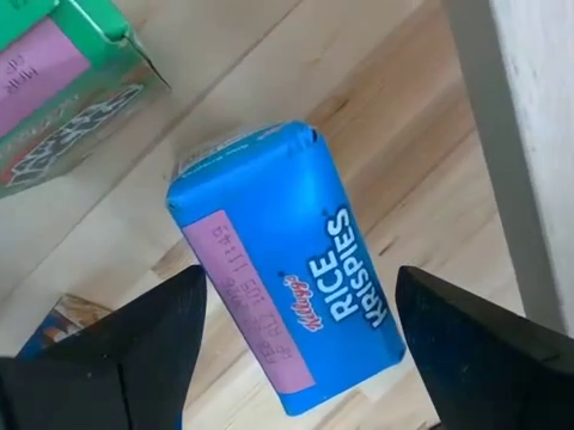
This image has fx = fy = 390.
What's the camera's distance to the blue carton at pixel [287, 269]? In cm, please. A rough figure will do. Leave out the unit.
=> 9
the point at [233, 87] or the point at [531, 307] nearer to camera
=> point at [531, 307]
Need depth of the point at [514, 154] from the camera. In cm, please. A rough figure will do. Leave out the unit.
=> 8
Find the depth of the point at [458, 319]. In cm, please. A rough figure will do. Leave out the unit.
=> 8
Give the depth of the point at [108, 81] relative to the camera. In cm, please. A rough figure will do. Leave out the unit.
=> 10
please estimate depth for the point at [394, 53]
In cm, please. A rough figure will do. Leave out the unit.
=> 22
